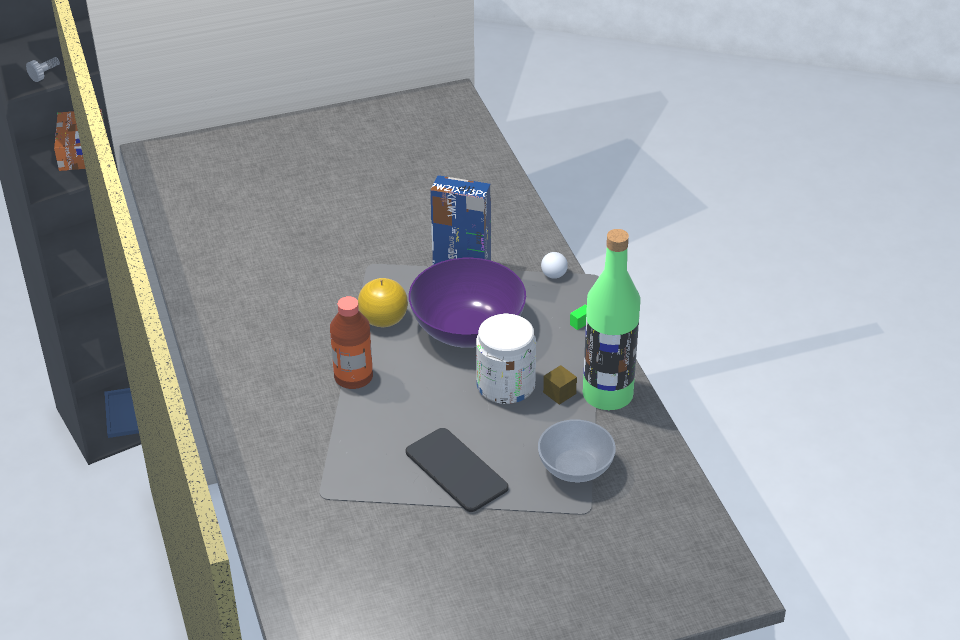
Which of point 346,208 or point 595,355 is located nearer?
point 595,355

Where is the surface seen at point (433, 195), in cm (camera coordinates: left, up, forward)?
(7.2, 19.3, 257.0)

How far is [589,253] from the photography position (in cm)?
417.7

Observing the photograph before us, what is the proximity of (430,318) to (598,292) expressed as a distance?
1.166ft

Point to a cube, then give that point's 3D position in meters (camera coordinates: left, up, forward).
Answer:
[560, 384], at (-0.119, -0.095, 2.452)

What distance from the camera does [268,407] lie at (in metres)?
2.472

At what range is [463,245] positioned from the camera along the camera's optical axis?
8.596 ft

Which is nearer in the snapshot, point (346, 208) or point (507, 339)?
point (507, 339)

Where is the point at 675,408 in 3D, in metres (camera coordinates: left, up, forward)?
(-0.443, -0.201, 3.762)

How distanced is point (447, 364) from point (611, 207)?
185.9 centimetres

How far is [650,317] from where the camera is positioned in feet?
13.106

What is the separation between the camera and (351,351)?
8.027 feet

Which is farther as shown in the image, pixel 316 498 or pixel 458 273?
pixel 458 273

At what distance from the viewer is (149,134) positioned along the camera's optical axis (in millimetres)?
2981

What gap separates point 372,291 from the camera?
2.560 m

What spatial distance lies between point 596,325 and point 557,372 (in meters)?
0.140

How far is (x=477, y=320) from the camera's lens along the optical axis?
2.606 m

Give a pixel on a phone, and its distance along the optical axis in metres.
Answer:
(457, 469), 2.362 metres

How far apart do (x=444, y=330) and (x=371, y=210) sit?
0.411 m
